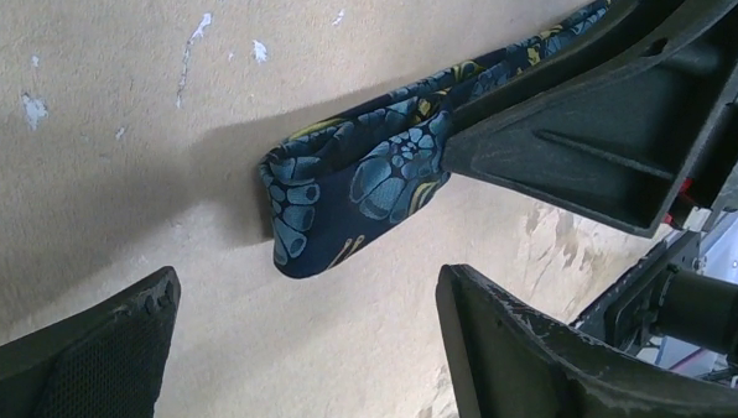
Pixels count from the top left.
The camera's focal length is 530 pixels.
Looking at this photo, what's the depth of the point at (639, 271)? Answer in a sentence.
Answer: The camera is 480mm from the point at (639, 271).
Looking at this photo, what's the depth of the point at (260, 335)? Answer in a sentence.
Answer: The camera is 203mm from the point at (260, 335).
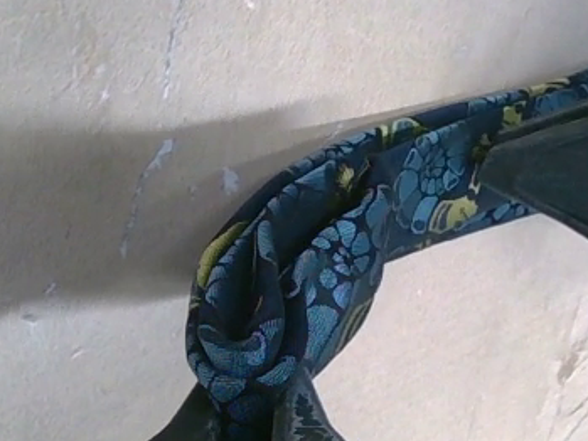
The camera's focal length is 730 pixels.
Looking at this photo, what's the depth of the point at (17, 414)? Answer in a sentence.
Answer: The camera is 172mm from the point at (17, 414).
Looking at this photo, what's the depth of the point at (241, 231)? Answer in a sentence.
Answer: The camera is 157mm from the point at (241, 231).
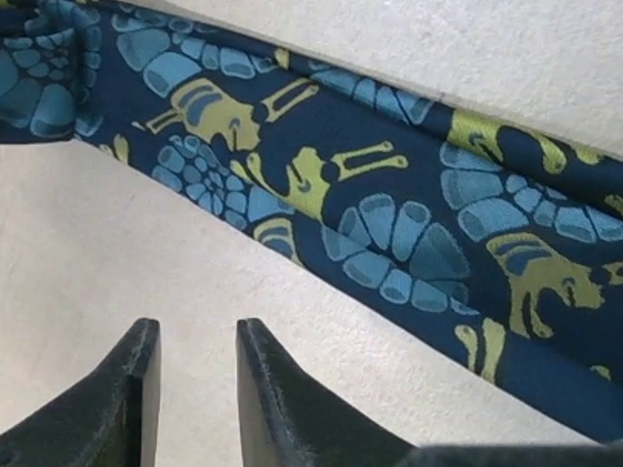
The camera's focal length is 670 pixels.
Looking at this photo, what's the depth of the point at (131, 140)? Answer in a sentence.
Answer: The camera is 217mm from the point at (131, 140).
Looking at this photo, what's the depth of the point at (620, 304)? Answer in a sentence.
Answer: The camera is 154mm from the point at (620, 304).
